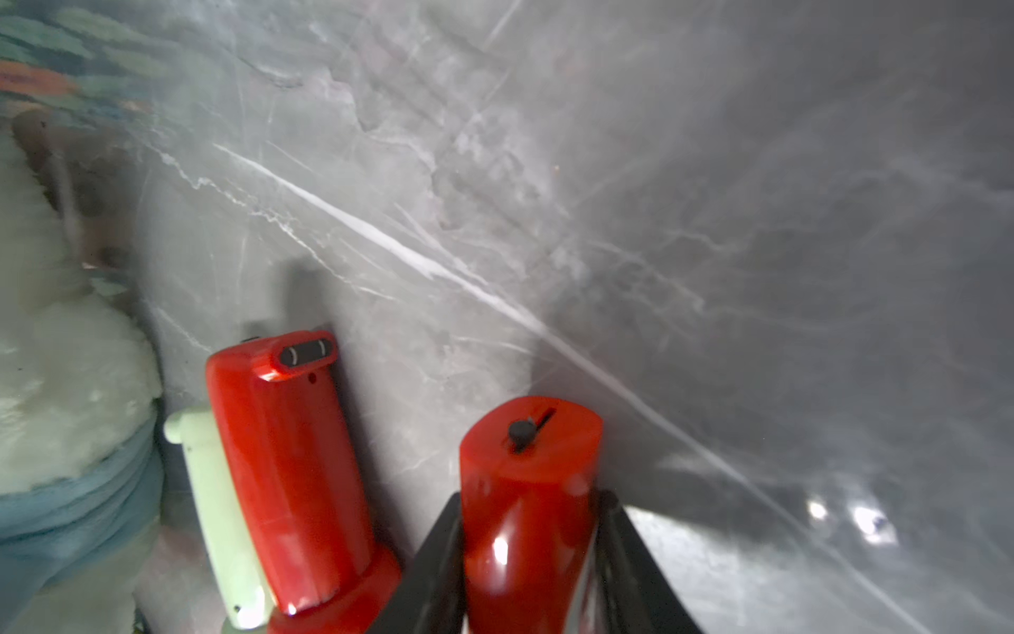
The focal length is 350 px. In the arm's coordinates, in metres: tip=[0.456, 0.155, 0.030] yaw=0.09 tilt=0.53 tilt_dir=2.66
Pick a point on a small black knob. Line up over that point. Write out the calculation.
Small black knob: at (521, 430)
Going straight down, the gripper lands at: (525, 511)
Gap right in the image ≈ 0.004 m
Gap up in the image ≈ 0.029 m
Image right, in the arm's axes = (cos(yaw), sin(yaw)) = (cos(0.09), sin(0.09)) = (0.996, 0.090)
Image up, in the arm's axes = (-sin(yaw), cos(yaw)) = (-0.090, 0.996)
Move = gap right · image right + gap up · image up = 0.004 · (0.996, 0.090) + 0.029 · (-0.090, 0.996) = (0.001, 0.029) m
New position = tip + move = (0.456, 0.155) + (0.001, 0.029) = (0.457, 0.184) m
Distance to move = √(0.001² + 0.029²) = 0.029 m
Lined up to begin with (within 0.02 m)? 0.029 ≥ 0.02, so no
